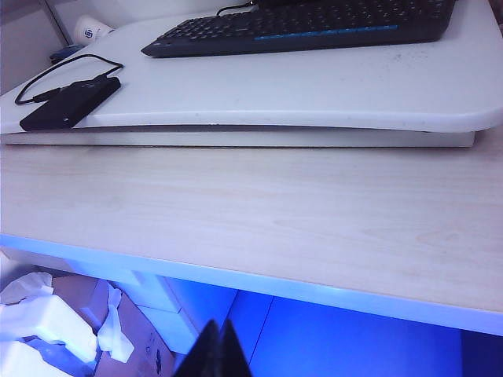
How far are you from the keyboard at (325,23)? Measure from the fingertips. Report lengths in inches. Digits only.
17.1

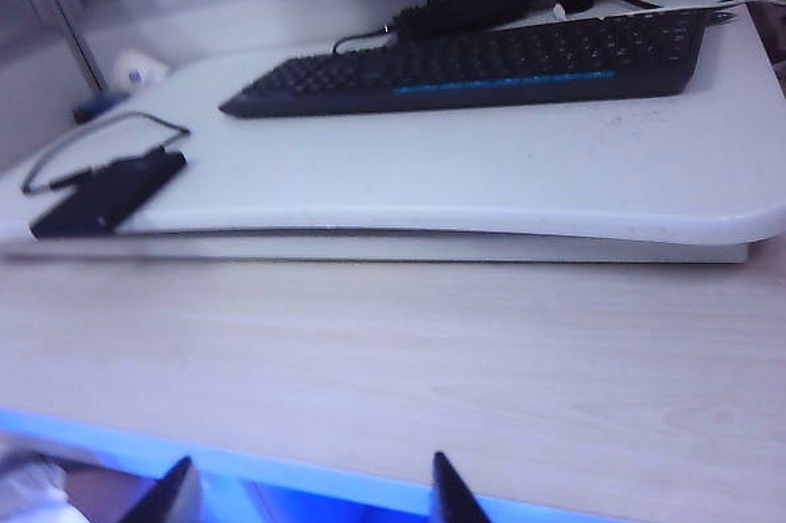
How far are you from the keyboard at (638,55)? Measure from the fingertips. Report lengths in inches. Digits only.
16.7

